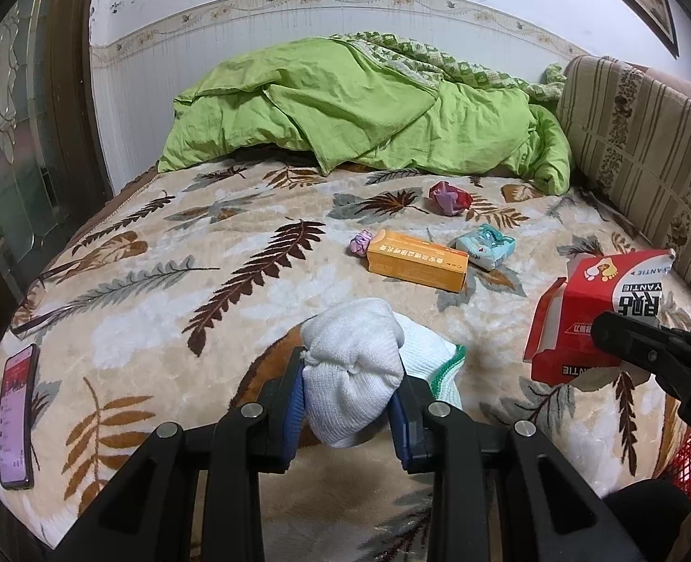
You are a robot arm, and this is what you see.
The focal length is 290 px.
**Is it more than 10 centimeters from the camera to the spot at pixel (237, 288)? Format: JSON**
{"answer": true}

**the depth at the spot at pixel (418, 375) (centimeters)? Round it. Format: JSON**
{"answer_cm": 12}

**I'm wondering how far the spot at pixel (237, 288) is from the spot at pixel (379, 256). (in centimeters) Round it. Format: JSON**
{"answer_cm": 15}

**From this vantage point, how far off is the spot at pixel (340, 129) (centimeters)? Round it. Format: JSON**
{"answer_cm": 52}

